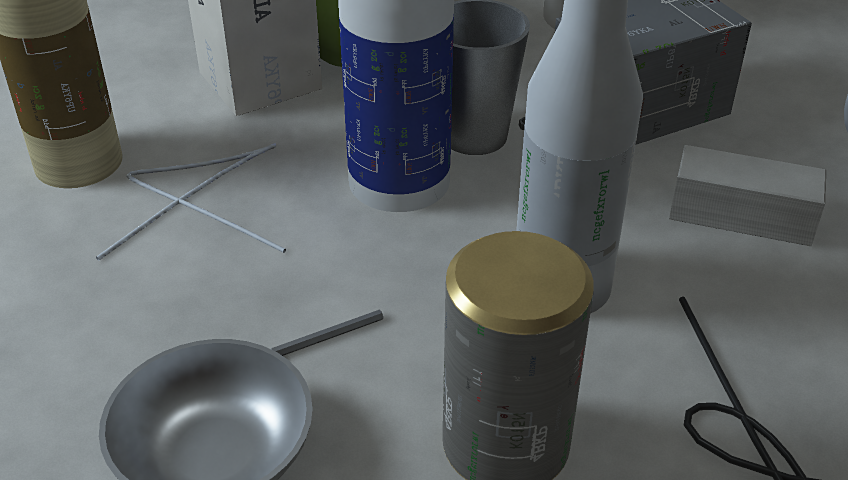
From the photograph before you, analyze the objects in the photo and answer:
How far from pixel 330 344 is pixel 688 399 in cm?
20.1

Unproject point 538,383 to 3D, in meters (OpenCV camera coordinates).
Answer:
(0.051, 0.064, 0.467)

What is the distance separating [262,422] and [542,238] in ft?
0.600

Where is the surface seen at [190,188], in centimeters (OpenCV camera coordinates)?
(-15.8, -3.5, 70.9)

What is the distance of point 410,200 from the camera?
2.248ft

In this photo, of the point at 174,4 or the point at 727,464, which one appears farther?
the point at 174,4

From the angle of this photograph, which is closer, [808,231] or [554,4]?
[808,231]

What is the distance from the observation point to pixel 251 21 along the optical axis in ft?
2.407

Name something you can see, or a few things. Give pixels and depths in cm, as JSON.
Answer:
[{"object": "can", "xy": [513, 355], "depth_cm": 45.4}, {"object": "bowl", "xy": [207, 415], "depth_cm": 55.6}]

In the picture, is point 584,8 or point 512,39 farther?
point 512,39

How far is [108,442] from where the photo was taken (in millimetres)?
513

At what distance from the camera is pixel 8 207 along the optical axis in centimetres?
69.4

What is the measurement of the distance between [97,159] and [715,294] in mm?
411

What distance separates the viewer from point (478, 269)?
46.9cm

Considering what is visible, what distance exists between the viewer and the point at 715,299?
2.063ft

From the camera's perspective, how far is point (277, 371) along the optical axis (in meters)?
0.554

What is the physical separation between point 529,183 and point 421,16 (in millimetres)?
117

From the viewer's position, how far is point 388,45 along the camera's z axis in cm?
60.8
